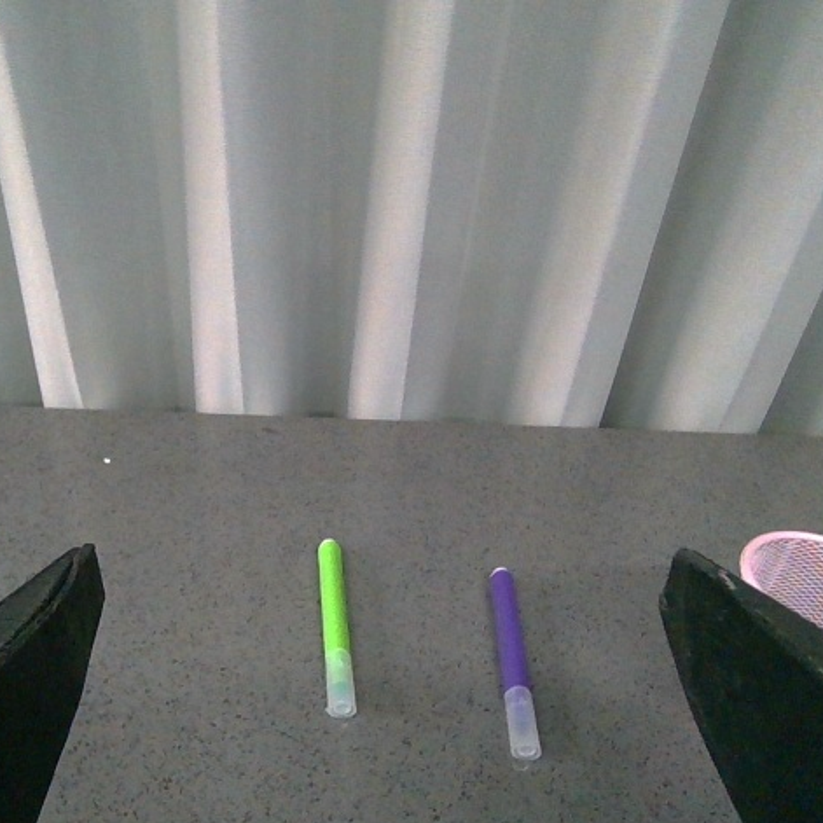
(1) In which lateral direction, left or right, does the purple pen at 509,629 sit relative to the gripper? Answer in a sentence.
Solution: In this image, the purple pen at 509,629 sits on the gripper's right.
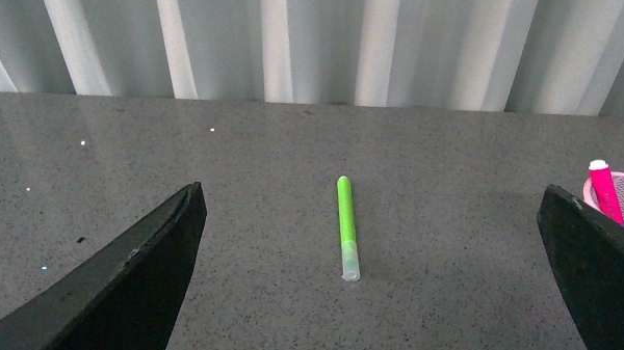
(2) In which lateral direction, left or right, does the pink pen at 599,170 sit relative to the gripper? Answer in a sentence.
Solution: In this image, the pink pen at 599,170 sits on the gripper's right.
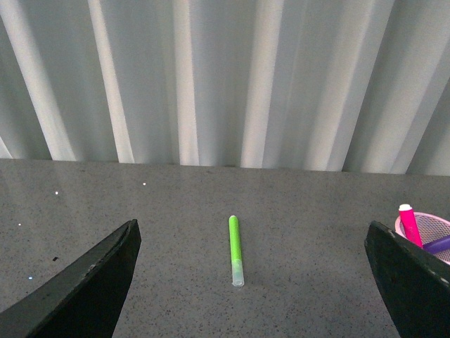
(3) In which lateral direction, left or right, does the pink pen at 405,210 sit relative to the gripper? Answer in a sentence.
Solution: In this image, the pink pen at 405,210 sits on the gripper's right.
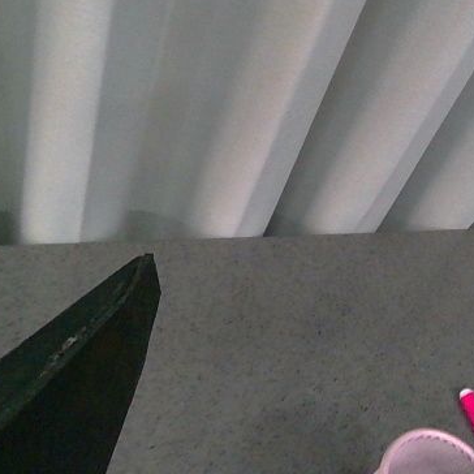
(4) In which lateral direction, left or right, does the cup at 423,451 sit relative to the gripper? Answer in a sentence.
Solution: In this image, the cup at 423,451 sits on the gripper's right.
